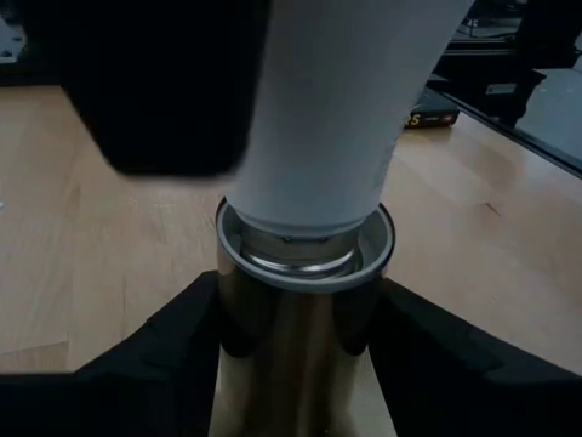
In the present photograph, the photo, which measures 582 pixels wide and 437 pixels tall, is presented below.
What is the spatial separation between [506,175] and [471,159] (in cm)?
2.6

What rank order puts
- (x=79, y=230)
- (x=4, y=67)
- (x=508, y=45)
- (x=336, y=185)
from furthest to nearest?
(x=508, y=45)
(x=4, y=67)
(x=79, y=230)
(x=336, y=185)

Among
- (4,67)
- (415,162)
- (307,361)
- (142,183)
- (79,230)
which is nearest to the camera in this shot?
(307,361)

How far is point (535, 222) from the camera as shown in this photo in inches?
9.85

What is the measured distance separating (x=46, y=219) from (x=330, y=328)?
0.593ft

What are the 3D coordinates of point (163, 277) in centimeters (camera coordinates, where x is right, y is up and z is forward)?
(-5.8, -2.7, 17.4)

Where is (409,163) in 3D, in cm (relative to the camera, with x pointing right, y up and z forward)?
(8.4, 3.9, 28.8)

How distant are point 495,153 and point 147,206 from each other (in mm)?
266

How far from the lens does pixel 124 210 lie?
0.688ft

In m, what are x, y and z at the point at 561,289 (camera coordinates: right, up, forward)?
(0.135, -0.035, 0.206)

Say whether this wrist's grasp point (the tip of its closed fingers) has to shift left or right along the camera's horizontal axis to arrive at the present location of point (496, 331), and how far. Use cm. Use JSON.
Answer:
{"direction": "right", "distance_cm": 8.8}

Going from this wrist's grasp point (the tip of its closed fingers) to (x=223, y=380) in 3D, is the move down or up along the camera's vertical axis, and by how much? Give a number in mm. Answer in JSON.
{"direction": "down", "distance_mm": 22}

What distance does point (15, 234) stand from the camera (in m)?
0.184

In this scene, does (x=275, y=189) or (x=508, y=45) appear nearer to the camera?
(x=275, y=189)

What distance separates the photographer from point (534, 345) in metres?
0.173

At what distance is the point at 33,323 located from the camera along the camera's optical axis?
147mm

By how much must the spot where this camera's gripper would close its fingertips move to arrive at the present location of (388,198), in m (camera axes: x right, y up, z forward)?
(0.059, 0.032, 0.139)

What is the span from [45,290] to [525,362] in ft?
0.565

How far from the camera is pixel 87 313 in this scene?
0.504ft

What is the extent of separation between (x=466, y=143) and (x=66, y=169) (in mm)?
297

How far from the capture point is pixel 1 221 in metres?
0.191

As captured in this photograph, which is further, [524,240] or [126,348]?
[524,240]

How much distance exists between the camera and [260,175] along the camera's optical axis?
0.062m

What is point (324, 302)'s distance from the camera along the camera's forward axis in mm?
76

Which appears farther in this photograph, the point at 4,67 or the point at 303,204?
the point at 4,67

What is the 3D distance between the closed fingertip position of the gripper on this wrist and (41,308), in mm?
113

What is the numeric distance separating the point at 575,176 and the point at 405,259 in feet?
0.607
